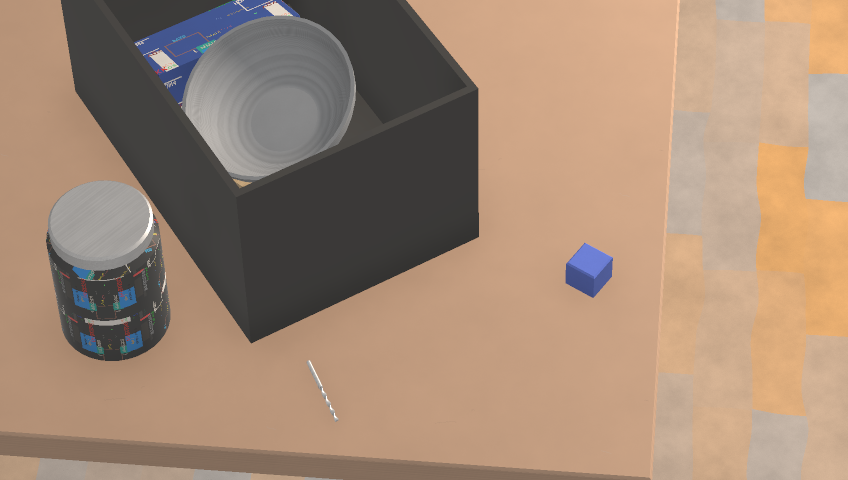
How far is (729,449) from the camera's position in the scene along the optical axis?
10.165ft

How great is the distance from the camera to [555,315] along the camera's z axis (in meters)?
2.177

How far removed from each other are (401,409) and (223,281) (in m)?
0.168

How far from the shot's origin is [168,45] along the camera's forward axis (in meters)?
2.249

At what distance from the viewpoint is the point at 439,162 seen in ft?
6.997

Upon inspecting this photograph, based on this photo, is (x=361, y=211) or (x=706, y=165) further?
(x=706, y=165)

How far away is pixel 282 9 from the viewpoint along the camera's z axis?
2.264m

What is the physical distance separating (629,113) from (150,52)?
0.385 m

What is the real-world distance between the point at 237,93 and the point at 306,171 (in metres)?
0.191

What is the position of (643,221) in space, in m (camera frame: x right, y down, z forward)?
(0.170, -0.014, 2.234)

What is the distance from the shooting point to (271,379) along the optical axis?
84.36 inches

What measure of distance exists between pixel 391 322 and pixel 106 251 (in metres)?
0.237

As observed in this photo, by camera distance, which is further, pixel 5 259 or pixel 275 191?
pixel 5 259

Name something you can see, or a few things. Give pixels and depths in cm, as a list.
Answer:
- bowl (271, 95): 222.3 cm

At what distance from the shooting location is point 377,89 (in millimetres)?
2276

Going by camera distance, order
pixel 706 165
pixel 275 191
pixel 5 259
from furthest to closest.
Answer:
pixel 706 165 > pixel 5 259 > pixel 275 191

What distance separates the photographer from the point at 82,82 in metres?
2.297

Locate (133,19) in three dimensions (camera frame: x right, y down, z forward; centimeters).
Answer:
(-23.2, -17.6, 229.9)
